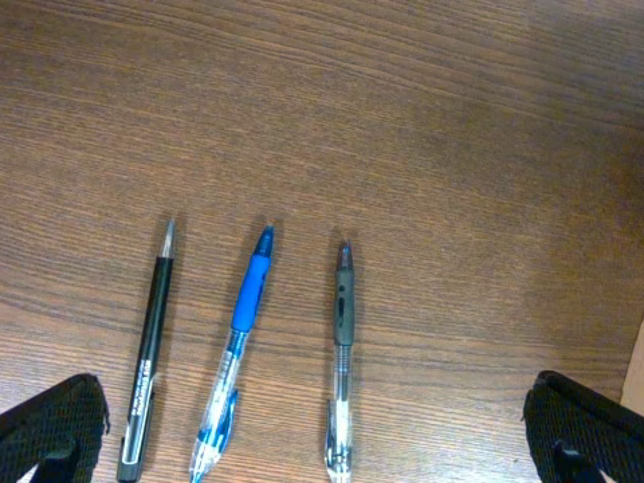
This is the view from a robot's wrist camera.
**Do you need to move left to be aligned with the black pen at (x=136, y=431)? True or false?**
true

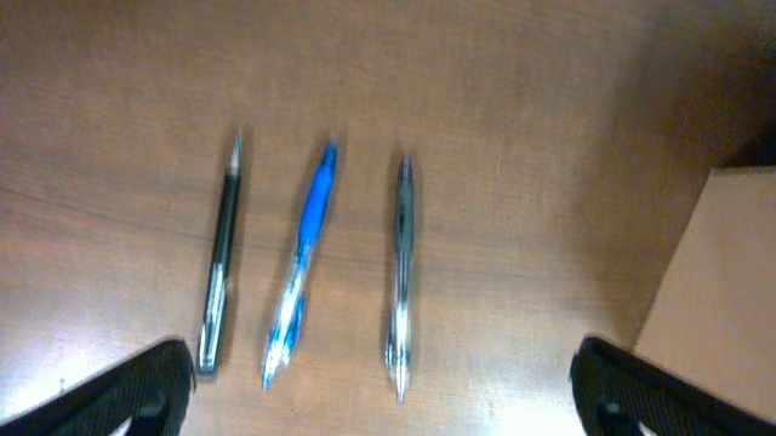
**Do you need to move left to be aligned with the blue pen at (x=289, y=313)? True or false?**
true

